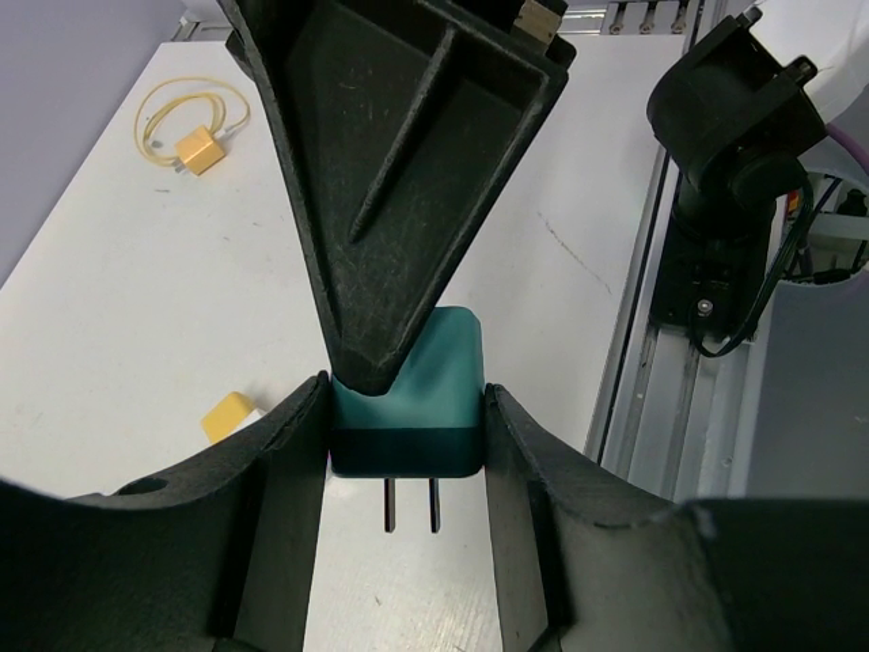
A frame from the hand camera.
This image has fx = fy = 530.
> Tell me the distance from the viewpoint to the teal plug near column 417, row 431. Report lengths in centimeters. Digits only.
13.7
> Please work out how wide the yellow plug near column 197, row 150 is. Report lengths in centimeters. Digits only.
4.1
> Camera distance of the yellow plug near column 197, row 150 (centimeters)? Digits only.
59.1
